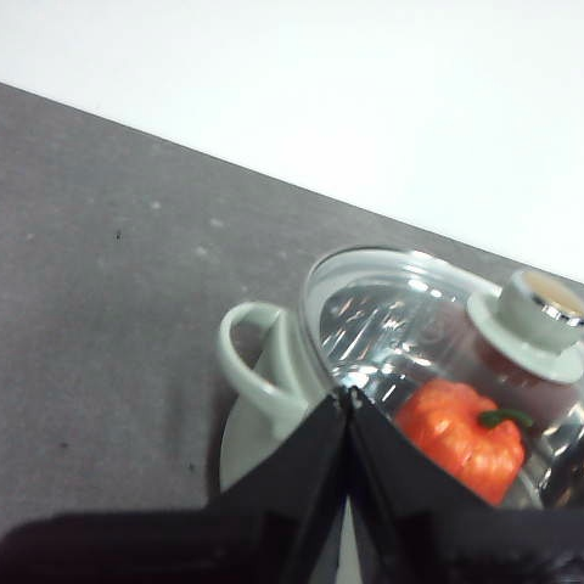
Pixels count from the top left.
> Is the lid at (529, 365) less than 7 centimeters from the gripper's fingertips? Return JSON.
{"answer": false}
